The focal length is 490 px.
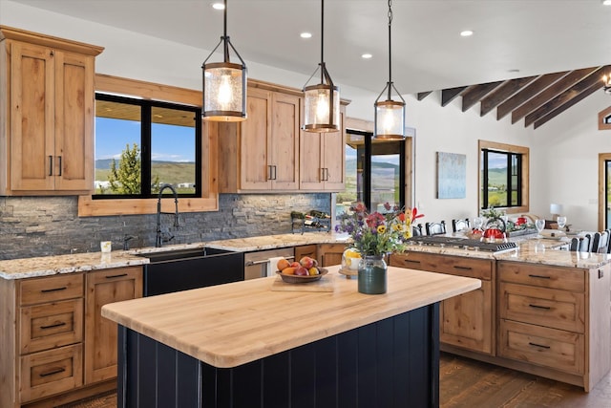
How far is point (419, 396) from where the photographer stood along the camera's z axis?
272 cm

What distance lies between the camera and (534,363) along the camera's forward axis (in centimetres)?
369

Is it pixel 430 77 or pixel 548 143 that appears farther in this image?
pixel 548 143

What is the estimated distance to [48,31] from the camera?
377 centimetres

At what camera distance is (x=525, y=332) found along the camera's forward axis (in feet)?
12.2

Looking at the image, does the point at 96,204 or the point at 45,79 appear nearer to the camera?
the point at 45,79

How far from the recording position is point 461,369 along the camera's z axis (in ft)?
12.9

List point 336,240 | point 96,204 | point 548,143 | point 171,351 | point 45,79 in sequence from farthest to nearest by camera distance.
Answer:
point 548,143 > point 336,240 > point 96,204 > point 45,79 > point 171,351

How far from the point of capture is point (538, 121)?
1091 centimetres

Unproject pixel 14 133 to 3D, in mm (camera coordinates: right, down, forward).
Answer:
(-1903, -462, 3230)

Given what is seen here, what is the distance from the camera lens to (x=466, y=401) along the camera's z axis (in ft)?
11.0

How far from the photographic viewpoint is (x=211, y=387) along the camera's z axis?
5.81 feet

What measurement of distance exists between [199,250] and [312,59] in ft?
7.44

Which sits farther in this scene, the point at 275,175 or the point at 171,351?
the point at 275,175

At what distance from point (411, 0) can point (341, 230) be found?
1.95 m

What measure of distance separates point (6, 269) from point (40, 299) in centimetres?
29

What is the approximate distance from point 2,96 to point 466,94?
279 inches

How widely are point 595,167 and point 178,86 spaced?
9380mm

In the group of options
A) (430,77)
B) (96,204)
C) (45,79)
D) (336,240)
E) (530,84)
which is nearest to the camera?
(45,79)

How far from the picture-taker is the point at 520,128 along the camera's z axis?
10.6 metres

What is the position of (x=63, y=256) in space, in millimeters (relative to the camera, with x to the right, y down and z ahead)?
(-1797, 390, 3664)

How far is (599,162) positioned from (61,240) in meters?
10.4

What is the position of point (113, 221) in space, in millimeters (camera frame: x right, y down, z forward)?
(-1609, 144, 4129)
